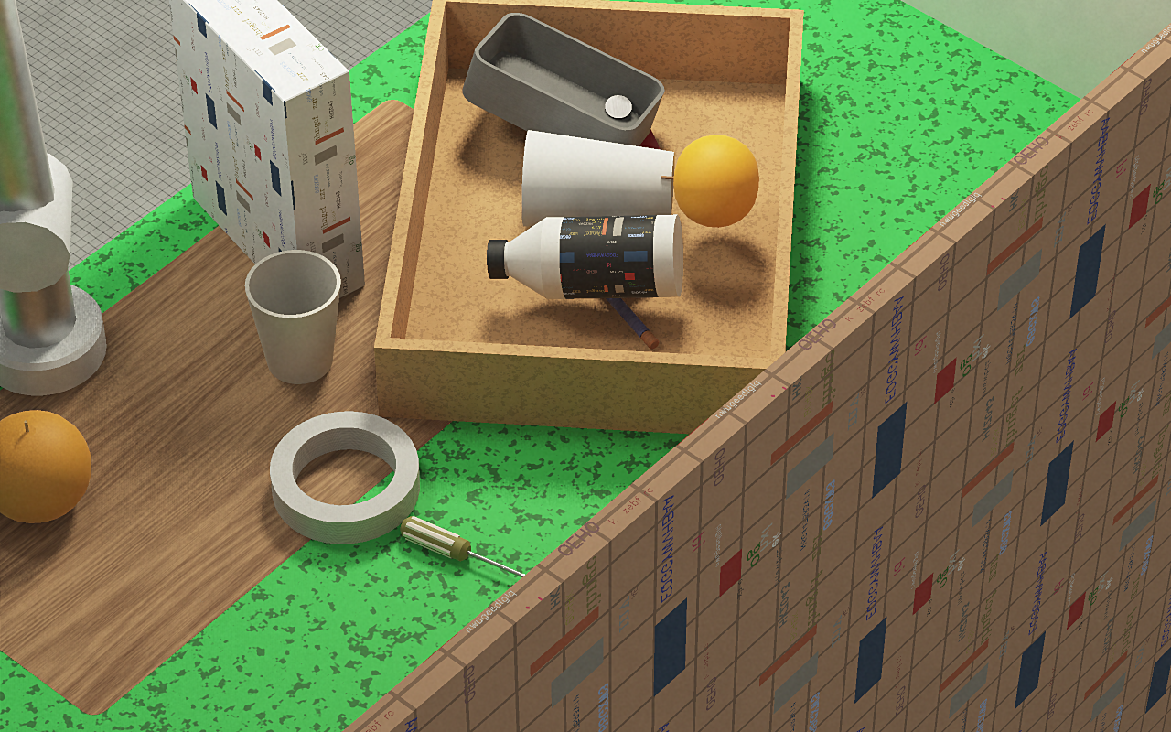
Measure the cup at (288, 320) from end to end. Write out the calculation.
Physical span ≈ 9.9 cm
Edges: (283, 381), (296, 249)
Apparent span = sqrt((296 - 283)^2 + (381 - 249)^2) = 133 px
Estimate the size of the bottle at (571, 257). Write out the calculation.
Physical span ≈ 14.9 cm
Edges: (487, 259), (682, 255)
Apparent span = sqrt((682 - 487)^2 + (259 - 255)^2) = 195 px
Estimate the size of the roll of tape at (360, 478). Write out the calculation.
Physical span ≈ 10.8 cm
Edges: (271, 478), (419, 478)
Apparent span = 419 - 271 = 148 px
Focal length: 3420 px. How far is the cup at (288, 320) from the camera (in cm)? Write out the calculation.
Depth = focal length * physical span / apparent span = 3420 * 9.9 / 133 = 254.6 cm
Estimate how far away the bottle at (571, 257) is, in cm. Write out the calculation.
Depth = focal length * physical span / apparent span = 3420 * 14.9 / 195 = 261.3 cm
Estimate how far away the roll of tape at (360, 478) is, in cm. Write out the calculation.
Depth = focal length * physical span / apparent span = 3420 * 10.8 / 148 = 249.6 cm
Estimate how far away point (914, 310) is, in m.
2.18
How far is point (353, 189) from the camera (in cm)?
257.4
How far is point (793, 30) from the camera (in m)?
2.74
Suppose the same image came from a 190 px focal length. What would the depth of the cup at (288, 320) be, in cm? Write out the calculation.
Depth = focal length * physical span / apparent span = 190 * 9.9 / 133 = 14.1 cm
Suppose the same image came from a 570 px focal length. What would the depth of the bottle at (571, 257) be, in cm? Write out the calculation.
Depth = focal length * physical span / apparent span = 570 * 14.9 / 195 = 43.6 cm
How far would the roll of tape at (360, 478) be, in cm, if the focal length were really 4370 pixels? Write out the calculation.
Depth = focal length * physical span / apparent span = 4370 * 10.8 / 148 = 318.9 cm
